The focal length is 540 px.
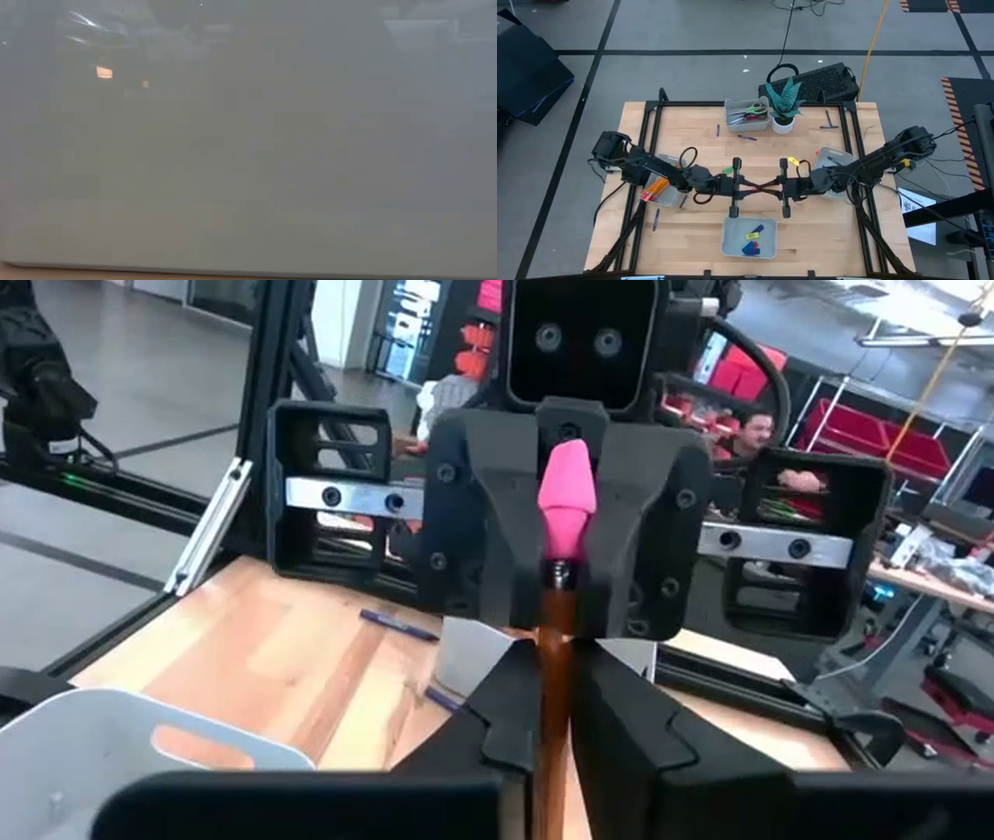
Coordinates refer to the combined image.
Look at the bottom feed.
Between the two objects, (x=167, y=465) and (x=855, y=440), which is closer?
(x=167, y=465)

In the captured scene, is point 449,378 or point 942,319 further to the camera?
point 942,319

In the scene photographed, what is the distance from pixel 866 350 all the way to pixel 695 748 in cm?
502.3

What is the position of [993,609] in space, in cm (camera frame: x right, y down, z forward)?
(223.2, 22.2, 235.6)

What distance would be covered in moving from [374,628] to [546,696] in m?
0.469

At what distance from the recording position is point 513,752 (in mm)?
61

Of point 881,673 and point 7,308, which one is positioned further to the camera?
point 881,673

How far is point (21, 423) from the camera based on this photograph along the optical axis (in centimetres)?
55.1

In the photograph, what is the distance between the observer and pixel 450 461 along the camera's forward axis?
0.487 feet

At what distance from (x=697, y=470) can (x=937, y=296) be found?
5.159 meters

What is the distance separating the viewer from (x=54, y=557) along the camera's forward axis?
1840 mm

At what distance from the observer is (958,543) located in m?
2.913

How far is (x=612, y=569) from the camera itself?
0.095 metres

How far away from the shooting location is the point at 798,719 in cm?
62.2

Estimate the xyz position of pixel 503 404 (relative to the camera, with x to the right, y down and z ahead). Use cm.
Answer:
(0.2, -5.3, 18.1)

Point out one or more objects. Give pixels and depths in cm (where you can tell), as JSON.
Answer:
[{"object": "orange shaft", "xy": [550, 701]}, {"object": "pink eraser cap", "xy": [565, 487], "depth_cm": 11.5}, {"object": "orange pencil", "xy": [550, 665]}]

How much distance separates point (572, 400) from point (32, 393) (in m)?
0.623

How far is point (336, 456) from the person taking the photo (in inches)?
6.95
